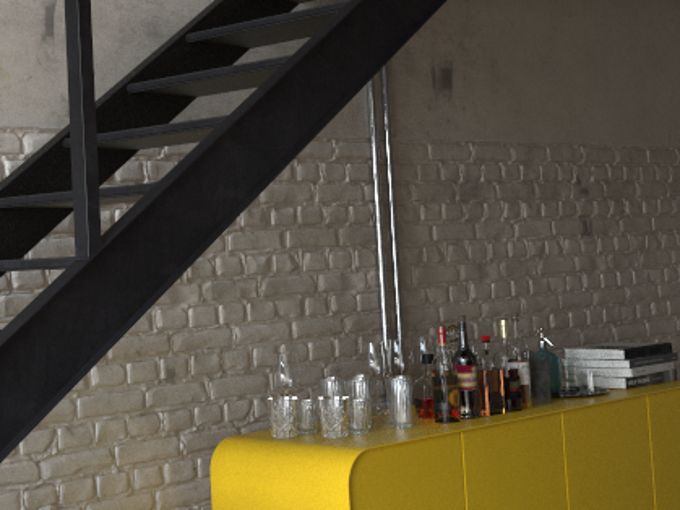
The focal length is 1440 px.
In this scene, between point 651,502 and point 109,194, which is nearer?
point 109,194

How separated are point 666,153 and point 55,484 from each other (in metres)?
3.78

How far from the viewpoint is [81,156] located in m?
3.05

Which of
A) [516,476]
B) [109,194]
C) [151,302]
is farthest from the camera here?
[516,476]

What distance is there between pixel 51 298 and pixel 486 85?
3.18 metres

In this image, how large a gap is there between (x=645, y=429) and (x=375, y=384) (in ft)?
3.43

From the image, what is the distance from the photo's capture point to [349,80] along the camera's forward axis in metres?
3.76

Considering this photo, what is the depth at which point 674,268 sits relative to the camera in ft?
22.6

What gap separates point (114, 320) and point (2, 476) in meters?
1.08

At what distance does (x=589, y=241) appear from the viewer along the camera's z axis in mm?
6342

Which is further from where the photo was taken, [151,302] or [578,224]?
[578,224]

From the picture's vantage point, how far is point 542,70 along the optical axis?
6132 millimetres

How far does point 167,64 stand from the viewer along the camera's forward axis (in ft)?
13.8

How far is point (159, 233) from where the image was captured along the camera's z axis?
10.6ft

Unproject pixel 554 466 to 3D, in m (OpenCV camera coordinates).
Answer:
(0.69, 0.68, 4.87)

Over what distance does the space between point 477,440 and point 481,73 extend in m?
1.79

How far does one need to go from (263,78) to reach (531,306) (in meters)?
2.37

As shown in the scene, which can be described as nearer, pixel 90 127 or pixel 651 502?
pixel 90 127

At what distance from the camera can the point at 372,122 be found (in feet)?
17.2

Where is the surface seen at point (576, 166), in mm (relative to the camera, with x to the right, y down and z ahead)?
(1001, -384, 6296)

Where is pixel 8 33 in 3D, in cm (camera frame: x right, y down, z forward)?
(-95, -64, 403)

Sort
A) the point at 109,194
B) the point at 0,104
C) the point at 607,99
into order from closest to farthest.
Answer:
the point at 109,194, the point at 0,104, the point at 607,99

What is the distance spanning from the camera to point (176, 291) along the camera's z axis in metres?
4.51
